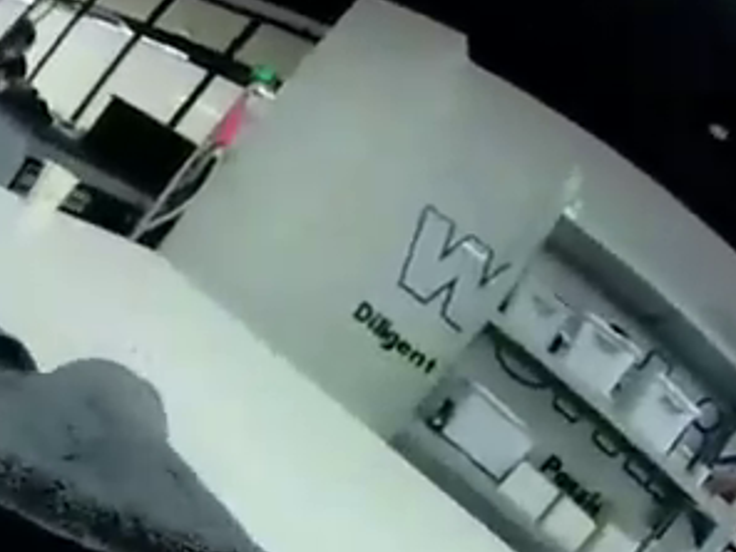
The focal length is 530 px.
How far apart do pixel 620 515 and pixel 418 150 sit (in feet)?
7.499

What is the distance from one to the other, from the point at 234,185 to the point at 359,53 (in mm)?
1111

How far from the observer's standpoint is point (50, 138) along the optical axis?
213.2cm

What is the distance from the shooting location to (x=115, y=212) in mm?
2650

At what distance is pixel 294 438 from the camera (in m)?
0.661

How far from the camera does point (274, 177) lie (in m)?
2.966

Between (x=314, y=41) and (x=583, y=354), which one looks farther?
(x=314, y=41)

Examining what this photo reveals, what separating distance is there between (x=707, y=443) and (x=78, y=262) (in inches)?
120.23

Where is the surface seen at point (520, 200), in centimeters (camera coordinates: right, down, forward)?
(85.5, -43.3, 283.2)

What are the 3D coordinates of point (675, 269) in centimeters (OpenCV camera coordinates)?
(174.6, -10.1, 261.8)

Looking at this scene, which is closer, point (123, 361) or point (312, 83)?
point (123, 361)

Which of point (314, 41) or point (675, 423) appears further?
point (314, 41)

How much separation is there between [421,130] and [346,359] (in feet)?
4.470

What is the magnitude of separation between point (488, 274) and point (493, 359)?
1.464 feet

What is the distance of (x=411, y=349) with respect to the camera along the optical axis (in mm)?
2778

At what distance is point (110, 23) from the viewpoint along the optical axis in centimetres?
428.2

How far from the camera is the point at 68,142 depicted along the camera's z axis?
7.628 feet

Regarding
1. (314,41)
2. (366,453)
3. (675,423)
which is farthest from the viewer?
(314,41)

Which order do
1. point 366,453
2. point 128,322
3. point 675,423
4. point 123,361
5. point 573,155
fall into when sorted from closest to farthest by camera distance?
1. point 123,361
2. point 128,322
3. point 366,453
4. point 675,423
5. point 573,155

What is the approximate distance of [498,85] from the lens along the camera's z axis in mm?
2947

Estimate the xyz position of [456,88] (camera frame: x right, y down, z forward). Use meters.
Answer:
(0.551, -1.112, 2.964)

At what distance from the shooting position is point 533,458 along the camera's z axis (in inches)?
100.65

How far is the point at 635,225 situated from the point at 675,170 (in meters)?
0.409
